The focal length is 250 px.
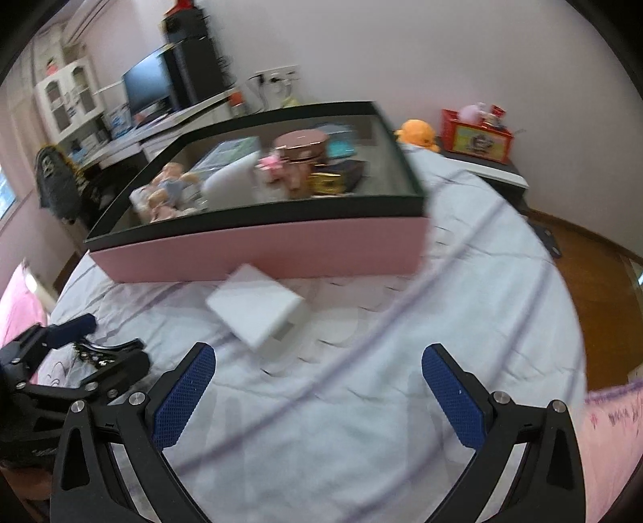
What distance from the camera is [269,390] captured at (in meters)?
0.12

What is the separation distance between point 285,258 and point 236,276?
0.03 m

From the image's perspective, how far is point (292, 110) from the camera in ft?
0.89

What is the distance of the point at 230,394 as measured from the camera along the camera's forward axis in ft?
0.40

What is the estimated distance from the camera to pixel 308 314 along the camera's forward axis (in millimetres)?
145

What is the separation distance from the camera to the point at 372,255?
0.14m

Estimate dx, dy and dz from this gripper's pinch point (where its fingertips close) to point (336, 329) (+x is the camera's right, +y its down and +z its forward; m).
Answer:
(0.010, -0.006, 0.009)

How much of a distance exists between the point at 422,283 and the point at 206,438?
0.16 m

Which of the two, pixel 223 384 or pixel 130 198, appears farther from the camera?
pixel 130 198

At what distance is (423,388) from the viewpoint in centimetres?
10.9

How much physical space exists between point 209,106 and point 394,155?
4.001 feet

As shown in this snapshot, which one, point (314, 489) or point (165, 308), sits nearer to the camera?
point (314, 489)

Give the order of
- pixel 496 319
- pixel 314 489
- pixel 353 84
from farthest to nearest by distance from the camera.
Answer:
pixel 353 84 > pixel 496 319 > pixel 314 489

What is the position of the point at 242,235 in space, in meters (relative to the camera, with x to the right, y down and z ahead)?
(-0.043, -0.023, 0.139)

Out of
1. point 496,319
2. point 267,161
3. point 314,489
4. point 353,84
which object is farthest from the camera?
point 353,84

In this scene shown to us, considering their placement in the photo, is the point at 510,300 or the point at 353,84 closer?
the point at 510,300

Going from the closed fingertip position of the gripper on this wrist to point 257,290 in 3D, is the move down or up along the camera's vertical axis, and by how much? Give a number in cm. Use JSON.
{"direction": "up", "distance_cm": 2.8}

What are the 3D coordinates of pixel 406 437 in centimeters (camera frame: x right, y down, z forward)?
(4.2, 7.7, 9.4)

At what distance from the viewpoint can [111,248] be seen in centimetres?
15.3

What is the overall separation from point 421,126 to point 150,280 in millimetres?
1053

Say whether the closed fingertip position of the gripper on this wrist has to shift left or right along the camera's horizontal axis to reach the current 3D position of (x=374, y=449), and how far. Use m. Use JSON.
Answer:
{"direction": "right", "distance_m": 0.026}

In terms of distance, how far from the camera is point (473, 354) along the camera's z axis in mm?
113

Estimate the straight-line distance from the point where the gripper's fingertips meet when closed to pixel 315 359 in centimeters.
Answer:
0.9

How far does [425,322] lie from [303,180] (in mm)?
147

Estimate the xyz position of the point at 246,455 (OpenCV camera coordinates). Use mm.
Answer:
(-35, 91, 98)

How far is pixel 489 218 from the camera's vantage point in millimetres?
177

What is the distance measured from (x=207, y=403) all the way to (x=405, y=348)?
11.5 centimetres
